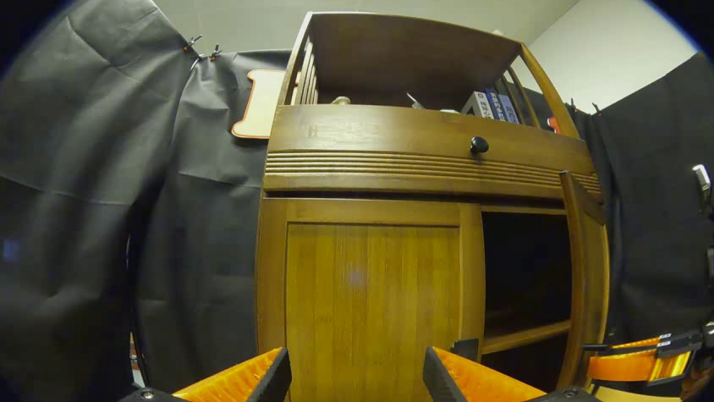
Of the surface at <506, 176> and the surface at <542, 268>, which lies nearer to the camera? Answer in a sentence.
Pretty sure it's the surface at <506, 176>.
Which one is closer up, the surface at <532, 167> or the surface at <227, 360>? Tell me briefly.
The surface at <532, 167>, I think.
Can you tell how far the surface at <189, 218> is from the camera? Answer in a sentence.
I'd say 0.587 meters.
Estimate depth: the surface at <452, 250>. Answer in a sentence.
The depth is 0.292 meters.
